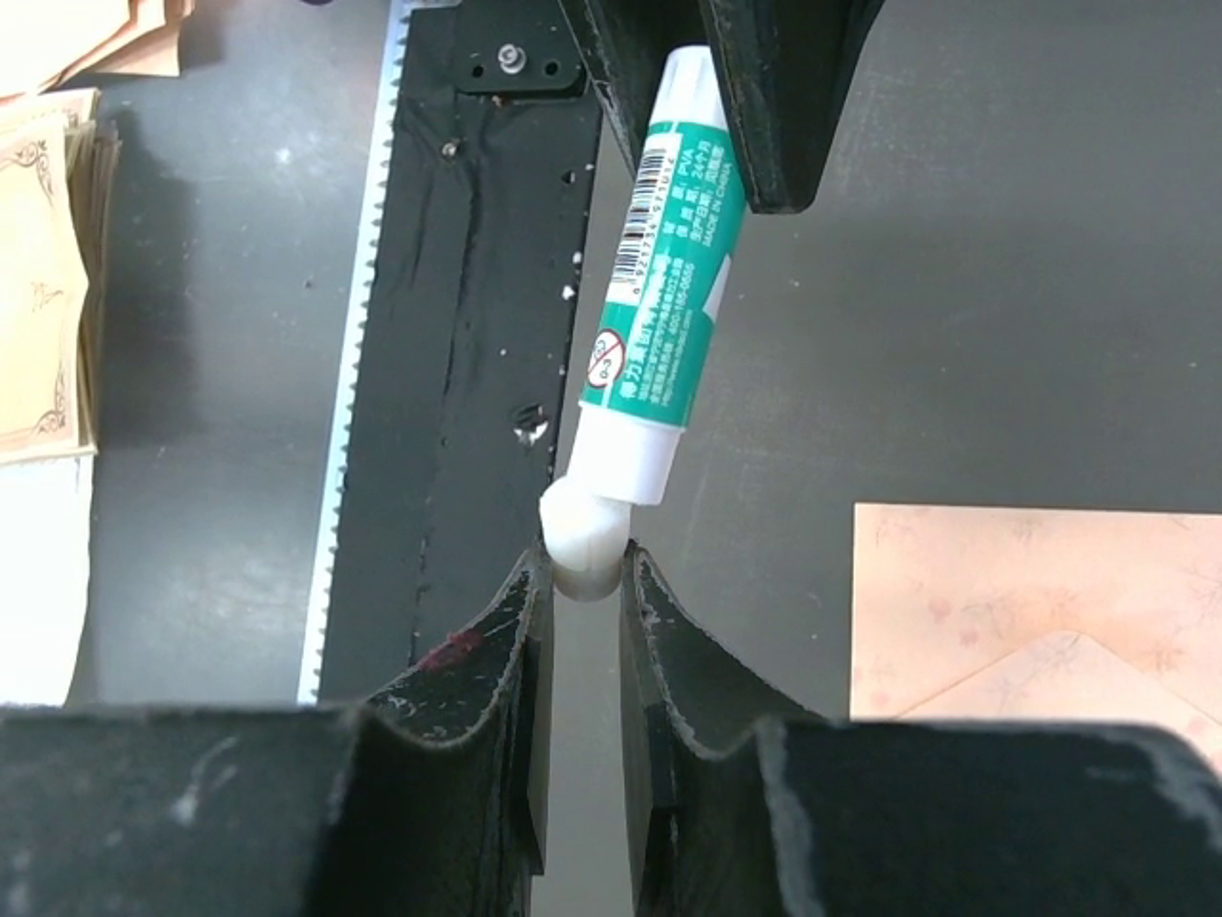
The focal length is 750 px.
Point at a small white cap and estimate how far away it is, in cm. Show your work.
Pixel: (587, 526)
Opposite edges: (544, 537), (628, 543)
Size in pixels = sqrt((628 - 544)^2 + (543 - 537)^2) = 84 px
Actual size: about 1.5 cm
Depth = focal length * actual size / size in pixels = 750 * 1.5 / 84 = 13.4 cm
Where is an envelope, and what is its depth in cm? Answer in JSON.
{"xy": [990, 612], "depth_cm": 29.9}
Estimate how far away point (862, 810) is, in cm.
3.1
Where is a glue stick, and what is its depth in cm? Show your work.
Pixel: (690, 205)
Opposite edges: (603, 311), (709, 342)
Size in pixels = sqrt((709 - 603)^2 + (342 - 311)^2) = 110 px
Actual size: about 1.8 cm
Depth = focal length * actual size / size in pixels = 750 * 1.8 / 110 = 12.3 cm
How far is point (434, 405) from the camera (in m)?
0.379
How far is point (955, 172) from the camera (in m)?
0.310
